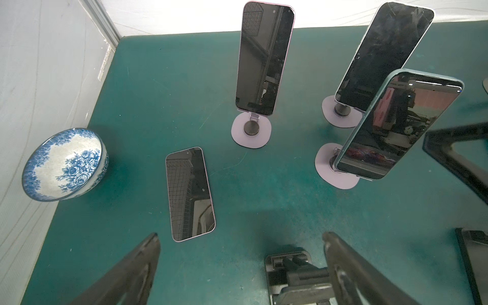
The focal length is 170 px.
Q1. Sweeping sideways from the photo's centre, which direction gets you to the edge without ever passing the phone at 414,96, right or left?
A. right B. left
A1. B.

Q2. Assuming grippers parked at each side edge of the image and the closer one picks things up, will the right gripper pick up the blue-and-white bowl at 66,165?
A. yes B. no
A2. B.

